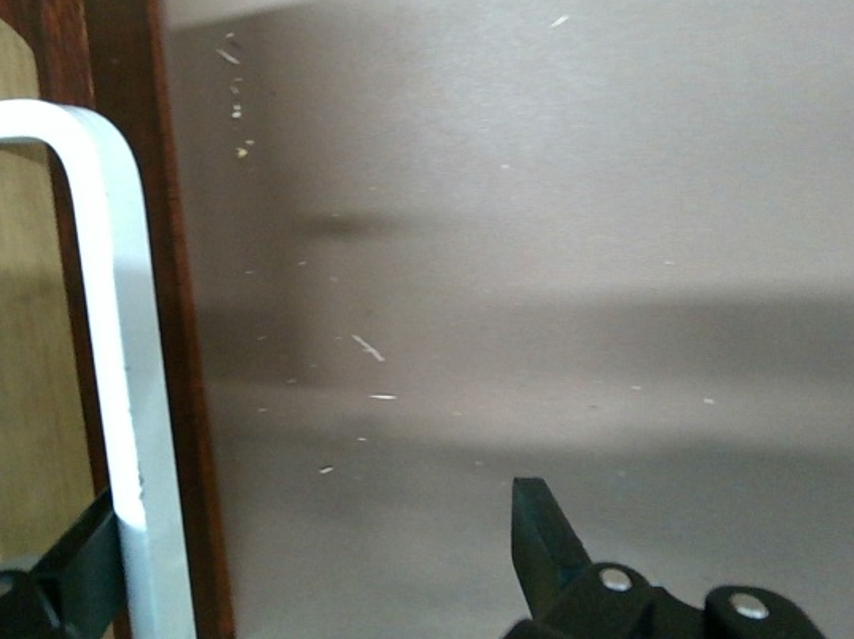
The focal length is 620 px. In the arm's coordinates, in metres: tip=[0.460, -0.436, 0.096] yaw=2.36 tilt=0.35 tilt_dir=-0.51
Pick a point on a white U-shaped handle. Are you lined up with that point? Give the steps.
White U-shaped handle: pixel (97, 158)
Spot straight below the gripper: (429, 370)
Gap right in the image ≈ -0.030 m
Gap up in the image ≈ 0.090 m
Image right, in the arm's axes = (cos(yaw), sin(yaw)) = (cos(2.36), sin(2.36)) = (-0.710, 0.704)
Image up, in the arm's axes = (-sin(yaw), cos(yaw)) = (-0.704, -0.710)
Move = gap right × image right + gap up × image up = -0.030 × (-0.710, 0.704) + 0.090 × (-0.704, -0.710) = (-0.042, -0.085) m
Target = tip + move = (0.460, -0.436) + (-0.042, -0.085) = (0.418, -0.521) m
Distance to move = √((-0.042)² + (-0.085)²) = 0.095 m
Lined up (within 0.02 m)? 0.095 ≥ 0.02, so no
